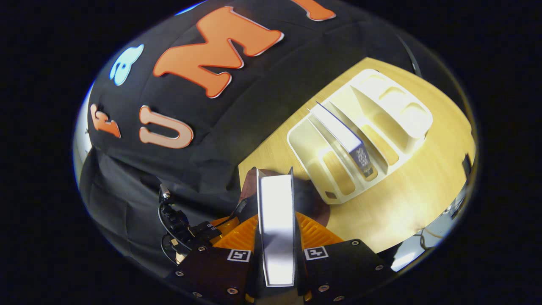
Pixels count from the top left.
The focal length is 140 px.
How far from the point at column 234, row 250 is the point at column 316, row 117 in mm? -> Straight line: 282 mm.
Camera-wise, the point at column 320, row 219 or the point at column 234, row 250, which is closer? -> Should be the point at column 234, row 250.
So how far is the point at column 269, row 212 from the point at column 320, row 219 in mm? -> Roughly 323 mm.
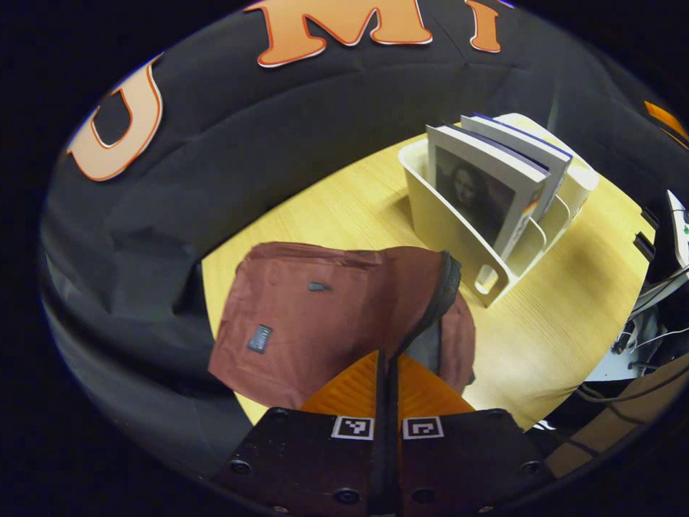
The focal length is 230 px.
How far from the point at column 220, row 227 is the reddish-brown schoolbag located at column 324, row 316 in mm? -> Straight line: 381 mm.
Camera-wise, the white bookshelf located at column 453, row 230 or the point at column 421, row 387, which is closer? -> Should be the point at column 421, row 387.
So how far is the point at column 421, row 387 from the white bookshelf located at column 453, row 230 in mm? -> Roughly 241 mm.
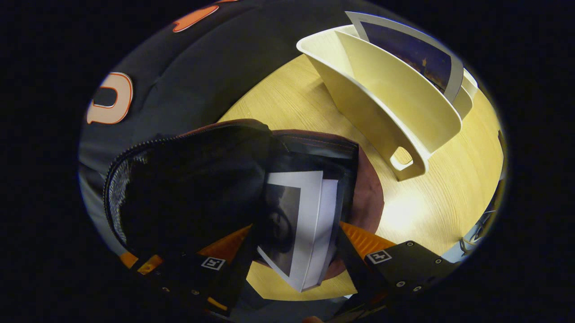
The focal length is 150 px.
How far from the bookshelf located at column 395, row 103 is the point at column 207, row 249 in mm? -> Straight line: 365 mm.
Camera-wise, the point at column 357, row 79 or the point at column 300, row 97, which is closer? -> Should be the point at column 357, row 79.
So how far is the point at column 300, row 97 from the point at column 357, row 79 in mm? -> Roughly 158 mm.
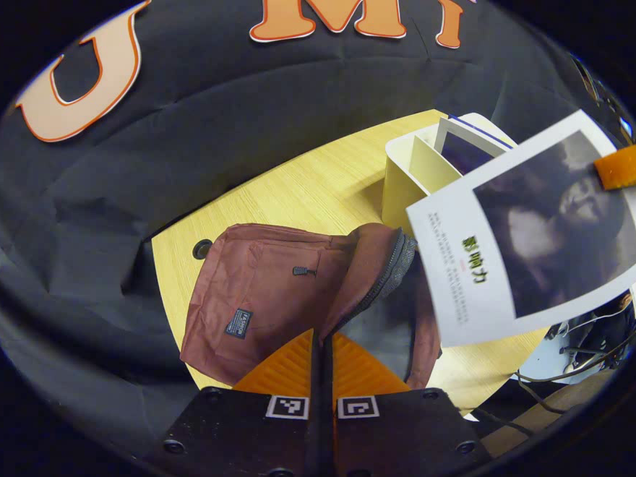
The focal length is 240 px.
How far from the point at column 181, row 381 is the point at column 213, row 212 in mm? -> Straight line: 515 mm.
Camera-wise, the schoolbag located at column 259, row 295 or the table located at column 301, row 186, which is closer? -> Should be the schoolbag.
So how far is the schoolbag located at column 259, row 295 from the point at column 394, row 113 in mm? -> Roughly 718 mm.
